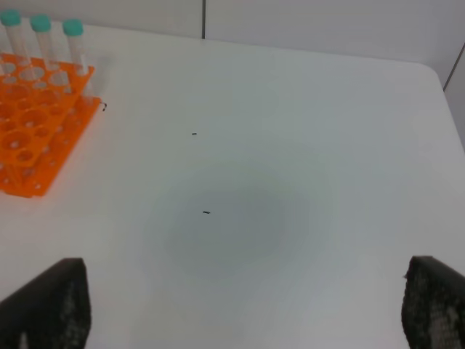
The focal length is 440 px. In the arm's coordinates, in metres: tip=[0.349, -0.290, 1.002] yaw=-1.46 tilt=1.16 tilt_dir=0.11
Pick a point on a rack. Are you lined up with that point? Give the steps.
Rack: at (33, 139)
Going straight down, the gripper lands: below the picture
Error right in the picture ≈ -0.195 m
Error up in the picture ≈ 0.281 m
Picture right, in the arm's axes = (cos(yaw), sin(yaw)) = (cos(-1.46), sin(-1.46)) = (0.111, -0.994)
Picture up, in the arm's axes = (-sin(yaw), cos(yaw)) = (0.994, 0.111)
Move = error right × picture right + error up × picture up = -0.195 × (0.111, -0.994) + 0.281 × (0.994, 0.111) = (0.258, 0.225) m
Target = tip + move = (0.349, -0.290) + (0.258, 0.225) = (0.607, -0.065) m
Length of the move = √(0.258² + 0.225²) = 0.342 m
Lined up (within 0.02 m)? 0.342 ≥ 0.02, so no
